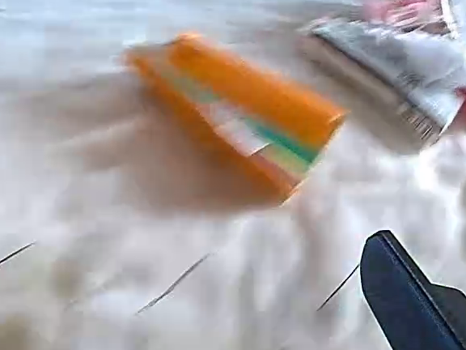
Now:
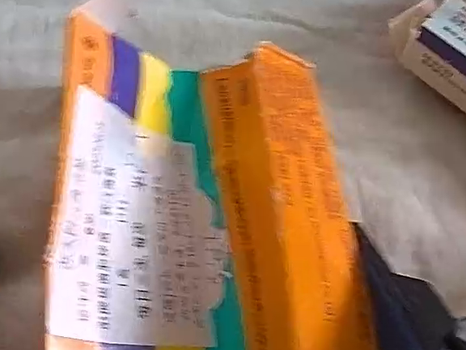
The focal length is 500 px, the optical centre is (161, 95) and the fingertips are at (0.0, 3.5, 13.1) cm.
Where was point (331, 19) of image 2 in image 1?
[269, 27]
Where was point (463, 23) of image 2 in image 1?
[343, 29]
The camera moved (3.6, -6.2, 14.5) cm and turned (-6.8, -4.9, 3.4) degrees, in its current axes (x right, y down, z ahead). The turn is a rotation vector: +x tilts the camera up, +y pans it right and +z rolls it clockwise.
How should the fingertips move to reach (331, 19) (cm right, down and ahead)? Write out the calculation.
Same point in image 1: (269, 27)
Lens distortion: small
Without the rotation = (269, 27) rotated by (6.8, 4.9, -3.4) degrees = (312, -45)
Disparity in y = -45 - 19 = -64 px
Pixels from centre = -45 - 95 = -140 px
Depth = (focal length * move down - pixels from centre * move ahead) / disparity = (500 * (-6.2) - (-140) * 14.5) / (-64) = (-3100 - (-2030)) / (-64) = -1070 / (-64) = 16.7 cm
Right of the camera ≈ 6.0 cm
Down from the camera ≈ -2.6 cm
Offset = (right, down, depth) - fingertips = (6.0, -2.6, 16.7) - (0.0, 3.5, 13.1) = (6.0, -6.1, 3.6) cm
Between the fingers? no
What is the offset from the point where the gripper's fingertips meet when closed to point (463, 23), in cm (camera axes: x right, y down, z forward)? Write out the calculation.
Same point in image 1: (343, 29)
Lens distortion: too large to triangulate
Depth by eye ≈ 14.5 cm
Right of the camera ≈ 10.2 cm
Down from the camera ≈ -2.4 cm
Offset = (right, down, depth) - fingertips = (10.2, -2.4, 14.5) - (0.0, 3.5, 13.1) = (10.2, -5.9, 1.4) cm
Between the fingers? no
